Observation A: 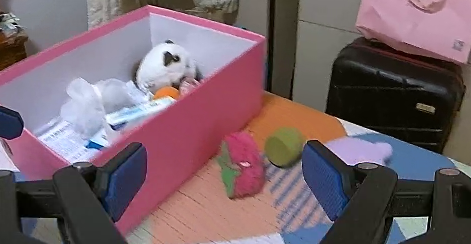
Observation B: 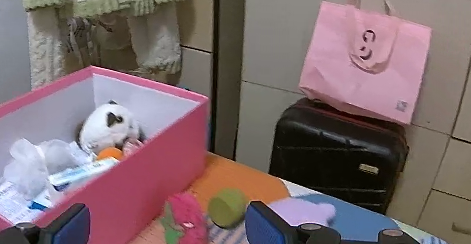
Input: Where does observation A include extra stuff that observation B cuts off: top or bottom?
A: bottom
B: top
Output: A: bottom
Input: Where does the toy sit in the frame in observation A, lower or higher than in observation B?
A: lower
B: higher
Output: B: higher
